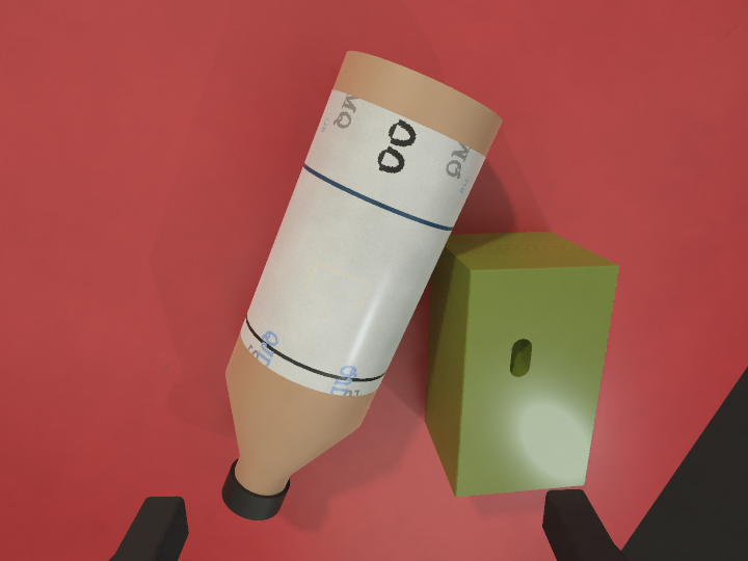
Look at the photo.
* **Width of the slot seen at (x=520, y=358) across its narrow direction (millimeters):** 9
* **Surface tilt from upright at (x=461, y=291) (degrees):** 0
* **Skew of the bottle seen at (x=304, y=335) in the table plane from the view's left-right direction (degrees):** 67
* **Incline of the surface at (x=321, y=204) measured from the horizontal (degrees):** 44
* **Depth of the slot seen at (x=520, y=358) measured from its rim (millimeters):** 9
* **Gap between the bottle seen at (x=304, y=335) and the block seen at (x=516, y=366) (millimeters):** 6
